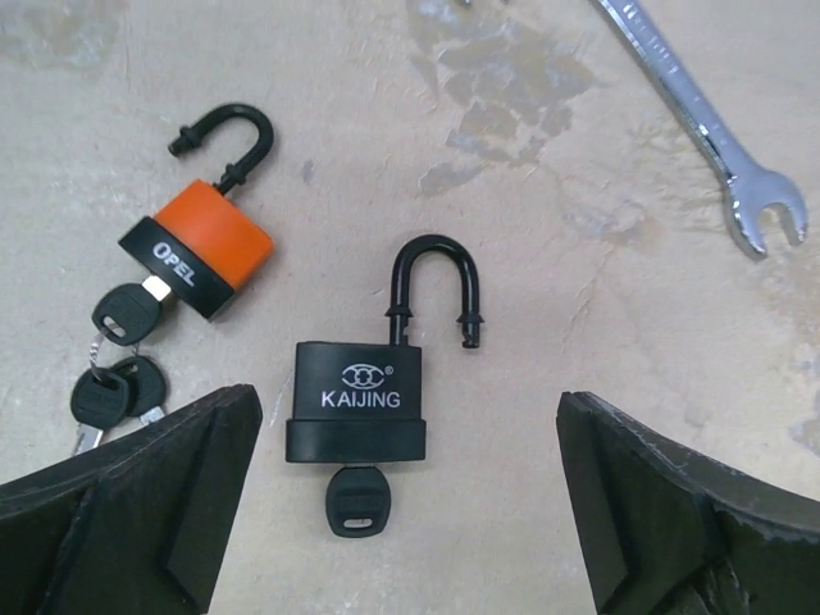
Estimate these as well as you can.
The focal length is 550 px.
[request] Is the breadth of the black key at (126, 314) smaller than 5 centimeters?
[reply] yes
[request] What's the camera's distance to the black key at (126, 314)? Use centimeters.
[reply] 21.4 centimeters.
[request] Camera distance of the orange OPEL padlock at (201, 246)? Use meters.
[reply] Somewhere near 0.217 meters.
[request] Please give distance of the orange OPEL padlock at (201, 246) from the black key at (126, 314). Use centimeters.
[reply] About 3.9 centimeters apart.
